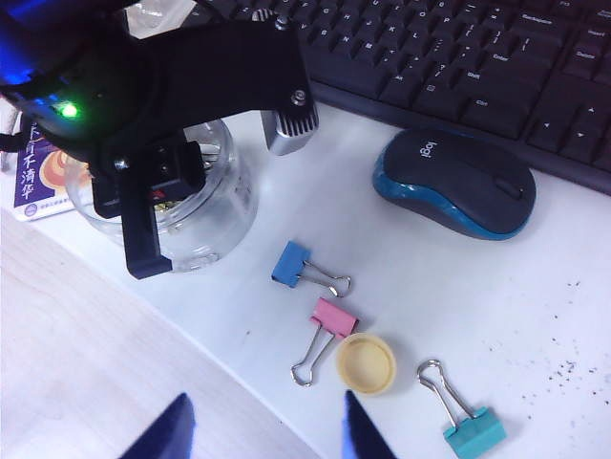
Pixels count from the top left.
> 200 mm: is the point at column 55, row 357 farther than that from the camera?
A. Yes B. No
A. Yes
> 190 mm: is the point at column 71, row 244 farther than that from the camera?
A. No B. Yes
B. Yes
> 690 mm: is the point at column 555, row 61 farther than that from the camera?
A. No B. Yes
A. No
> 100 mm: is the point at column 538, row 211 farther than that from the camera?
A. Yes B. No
A. Yes
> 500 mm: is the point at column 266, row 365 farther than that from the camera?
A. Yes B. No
B. No
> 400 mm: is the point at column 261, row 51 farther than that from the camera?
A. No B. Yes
A. No
